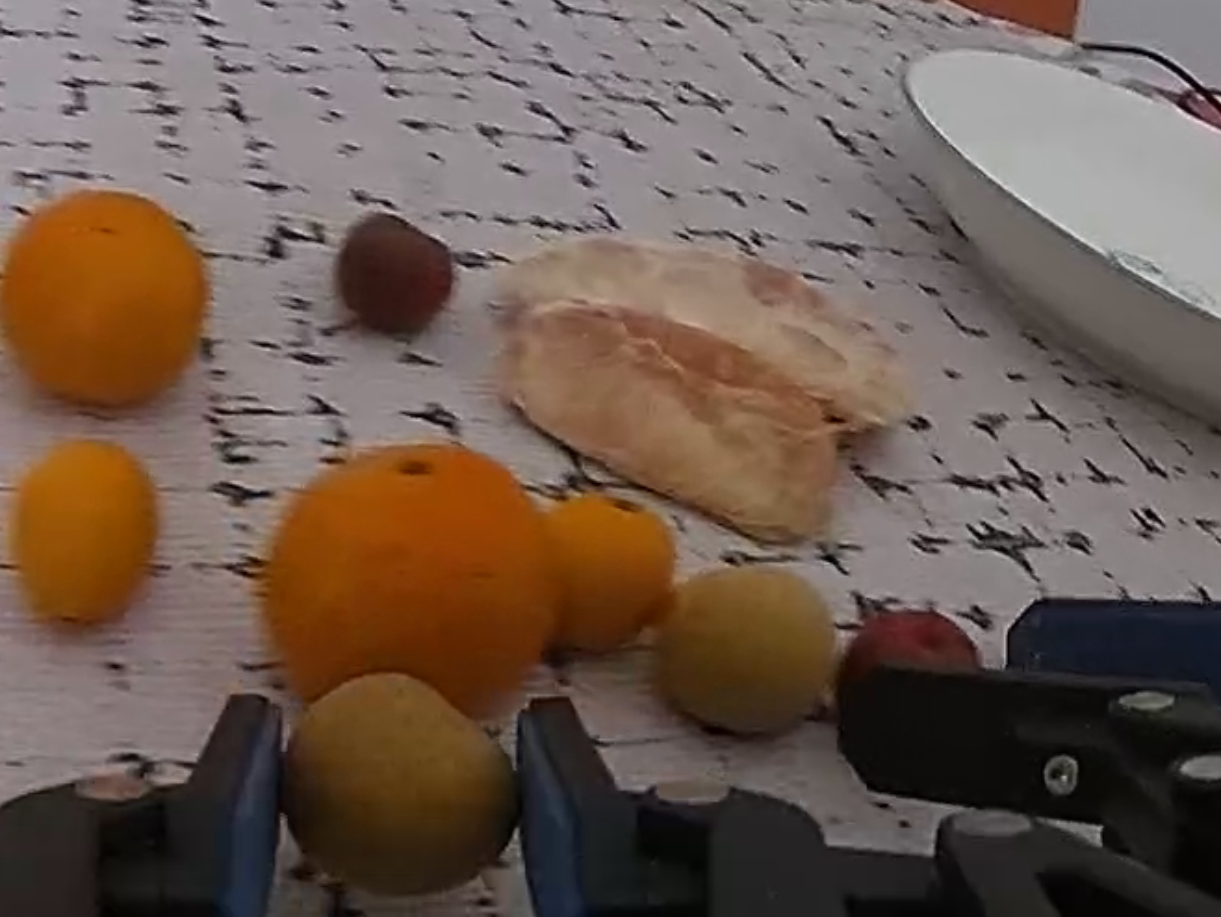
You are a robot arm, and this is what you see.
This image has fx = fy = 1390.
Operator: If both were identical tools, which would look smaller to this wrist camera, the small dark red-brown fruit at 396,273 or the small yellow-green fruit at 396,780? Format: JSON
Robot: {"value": "the small dark red-brown fruit"}
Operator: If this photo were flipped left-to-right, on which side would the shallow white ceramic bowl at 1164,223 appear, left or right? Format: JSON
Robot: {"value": "left"}
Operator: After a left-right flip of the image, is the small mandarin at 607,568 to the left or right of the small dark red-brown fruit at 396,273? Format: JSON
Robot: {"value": "left"}
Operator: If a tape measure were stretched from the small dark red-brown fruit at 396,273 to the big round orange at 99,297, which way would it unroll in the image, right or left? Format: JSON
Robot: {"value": "left"}
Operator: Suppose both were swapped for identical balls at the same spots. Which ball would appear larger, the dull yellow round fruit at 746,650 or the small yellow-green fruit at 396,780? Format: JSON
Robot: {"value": "the small yellow-green fruit"}
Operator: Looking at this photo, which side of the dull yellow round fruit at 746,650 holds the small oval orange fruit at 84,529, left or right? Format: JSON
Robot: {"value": "left"}
